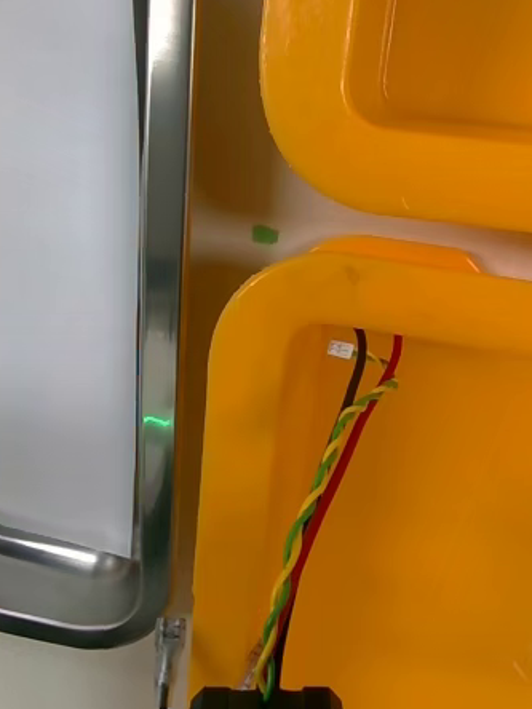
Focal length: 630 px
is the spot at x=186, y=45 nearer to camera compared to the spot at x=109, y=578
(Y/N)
Y
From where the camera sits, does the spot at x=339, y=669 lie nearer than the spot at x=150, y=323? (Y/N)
N
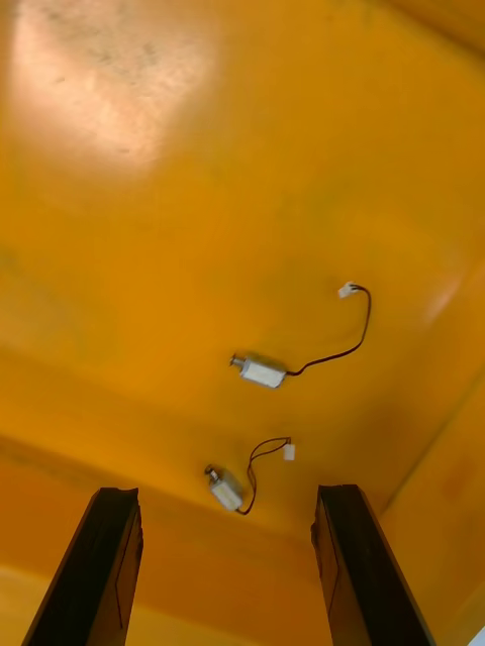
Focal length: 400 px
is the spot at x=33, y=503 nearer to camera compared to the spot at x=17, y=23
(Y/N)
N
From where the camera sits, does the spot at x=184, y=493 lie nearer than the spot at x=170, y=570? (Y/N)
N
